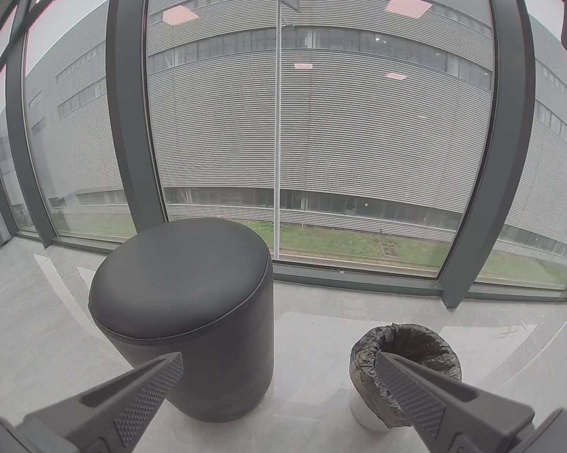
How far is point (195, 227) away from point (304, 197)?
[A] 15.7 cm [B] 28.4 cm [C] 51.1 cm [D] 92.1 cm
C
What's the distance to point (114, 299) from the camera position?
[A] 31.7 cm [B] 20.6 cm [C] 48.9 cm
B
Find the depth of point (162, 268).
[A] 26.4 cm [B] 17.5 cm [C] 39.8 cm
A
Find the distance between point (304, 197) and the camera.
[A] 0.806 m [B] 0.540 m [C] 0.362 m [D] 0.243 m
A
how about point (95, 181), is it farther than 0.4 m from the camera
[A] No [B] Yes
B
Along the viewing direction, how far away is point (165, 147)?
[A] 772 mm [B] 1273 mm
A
